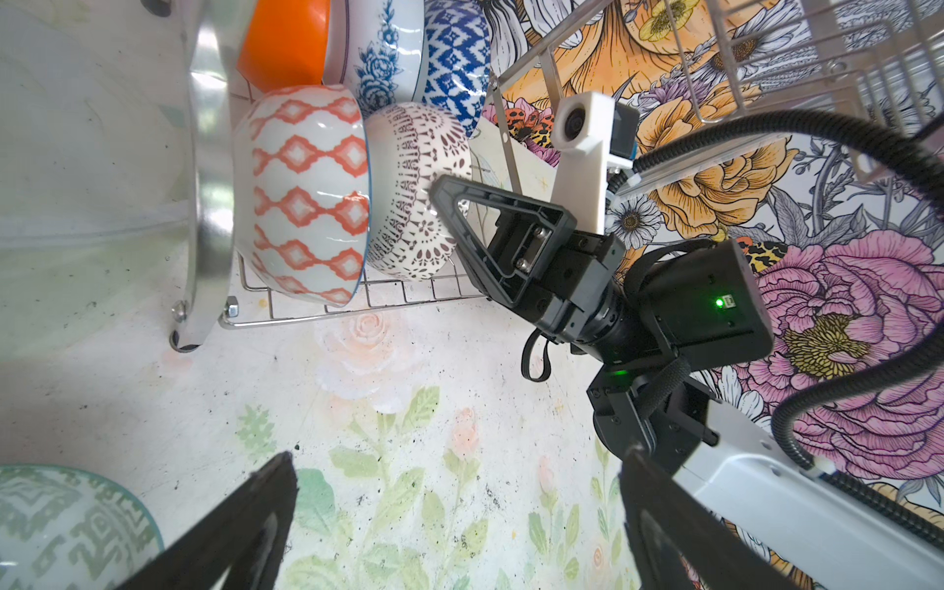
What's the distance from the claw tips to the plain orange bowl at (286, 35) (centimetres)? No need to be exact. Leave out the unit.
Answer: 21
